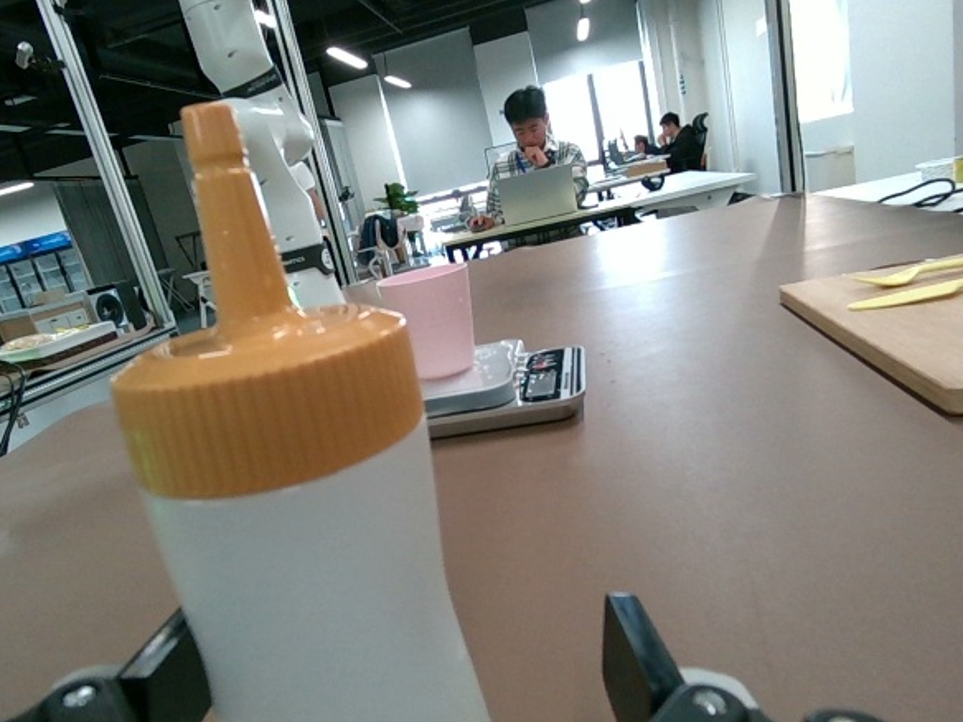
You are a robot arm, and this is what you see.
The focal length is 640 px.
If the gripper moves 0.81 metres in the direction it points, is it still short of the silver digital scale at (x=513, y=386), or not? Nope.
I'm the arm. In my wrist camera, how far is the bottle at (x=274, y=427) above or below where I'm pointing, in metres? Up 0.059 metres.
From the tips of the fingers, how far forward along the approach axis is the pink cup at (x=429, y=295), in metres? 0.336 metres.
Based on the wrist camera, what up or down move of the end effector aligns it with the silver digital scale at (x=513, y=386), in metres? Up 0.012 metres.
